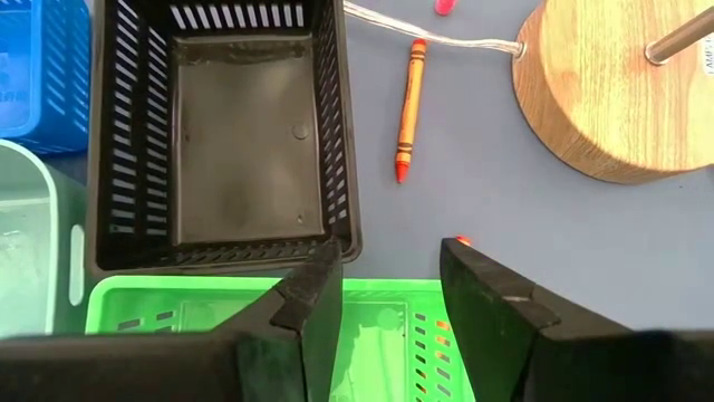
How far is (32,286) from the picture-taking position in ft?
0.617

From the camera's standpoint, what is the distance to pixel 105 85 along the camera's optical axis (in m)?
0.165

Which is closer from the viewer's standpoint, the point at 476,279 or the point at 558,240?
the point at 476,279

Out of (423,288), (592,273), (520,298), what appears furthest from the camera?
(592,273)

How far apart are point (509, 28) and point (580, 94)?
0.239 ft

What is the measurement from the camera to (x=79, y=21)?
7.47 inches

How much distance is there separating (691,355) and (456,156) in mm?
197

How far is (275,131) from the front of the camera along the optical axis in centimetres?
21.5

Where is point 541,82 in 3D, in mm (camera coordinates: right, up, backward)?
(108, 68, -209)

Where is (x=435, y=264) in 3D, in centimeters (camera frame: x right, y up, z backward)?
(4.7, -3.7, -21.3)

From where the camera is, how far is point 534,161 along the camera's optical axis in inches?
9.04

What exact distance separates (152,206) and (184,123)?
5.3cm

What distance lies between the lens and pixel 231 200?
8.14 inches

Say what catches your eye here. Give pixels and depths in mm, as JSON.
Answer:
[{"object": "orange crayon", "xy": [409, 106], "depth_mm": 220}, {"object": "black tray", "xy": [223, 133], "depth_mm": 213}, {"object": "green tray", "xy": [379, 318], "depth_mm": 201}]

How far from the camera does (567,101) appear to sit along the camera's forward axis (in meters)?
0.203

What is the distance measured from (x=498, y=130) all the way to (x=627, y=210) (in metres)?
0.097

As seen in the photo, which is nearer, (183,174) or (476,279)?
(476,279)

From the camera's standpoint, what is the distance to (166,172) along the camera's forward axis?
20.3 cm
